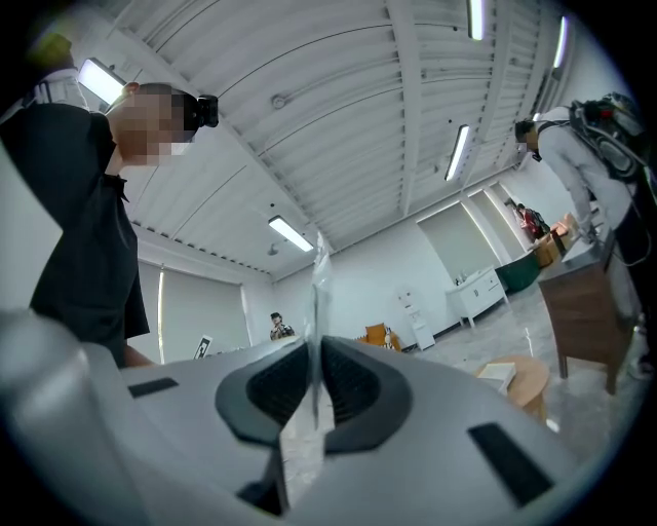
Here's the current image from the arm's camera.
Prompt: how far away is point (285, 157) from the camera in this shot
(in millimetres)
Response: 1641 millimetres.

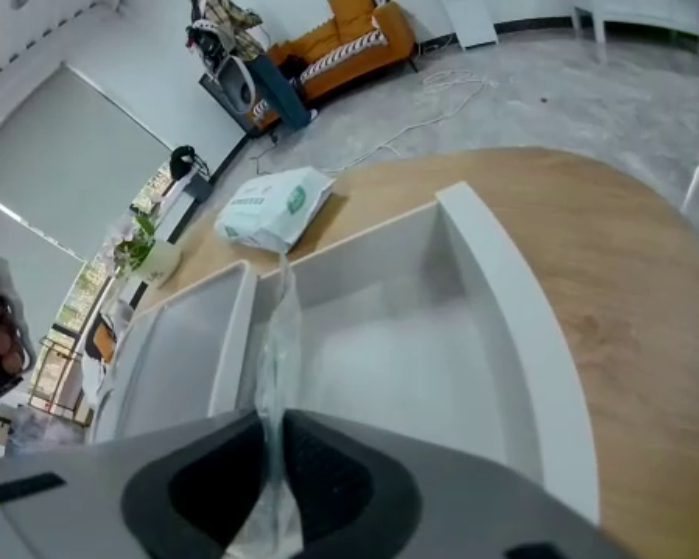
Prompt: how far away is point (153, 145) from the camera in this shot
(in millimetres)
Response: 2114 millimetres.

